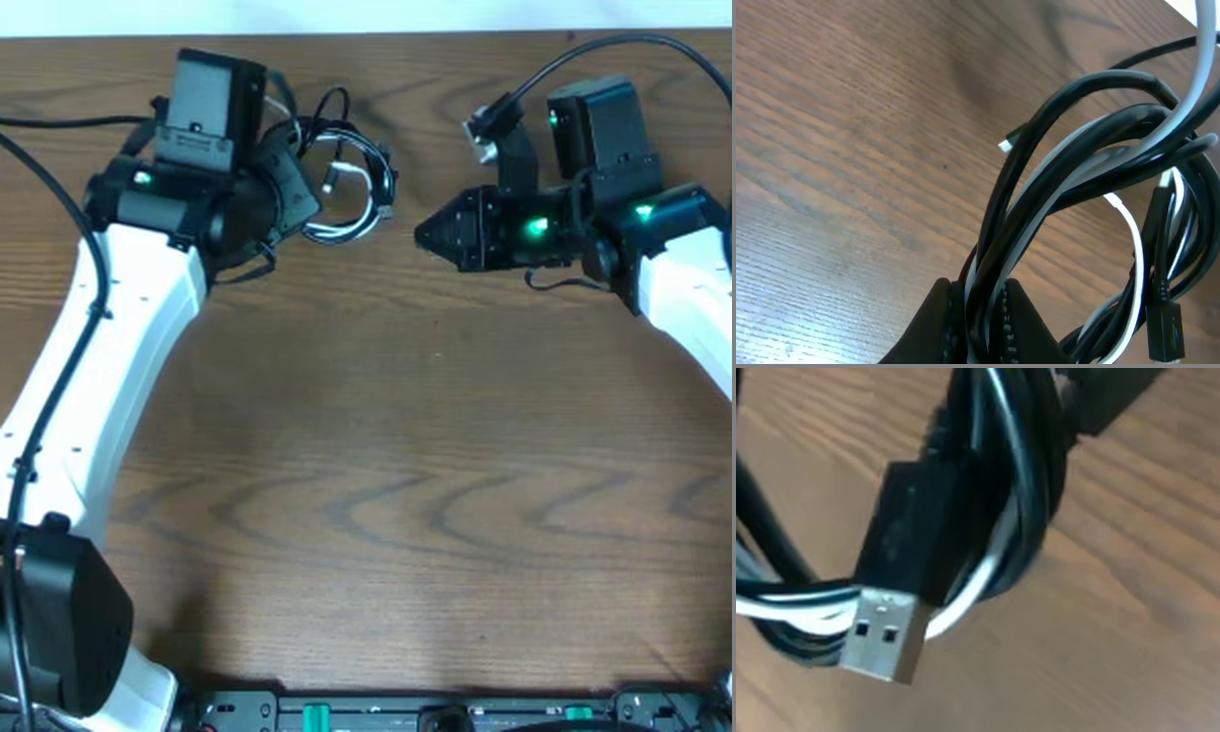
From where this photo was taken, how far away is the USB plug @ (882, 641) (inches)? Format: JSON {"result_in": 4.0}
what's the real distance the USB plug @ (882, 641) to pixel (904, 421)
Report lengths in inches. Format: JSON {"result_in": 14.0}
Please report the distance between the lens and pixel (1163, 722). Report lengths in inches. Format: JSON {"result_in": 10.5}
In three-dimensional space, how far apart are pixel (1134, 513) and pixel (1163, 722) (inches)? Format: JSON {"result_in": 3.5}
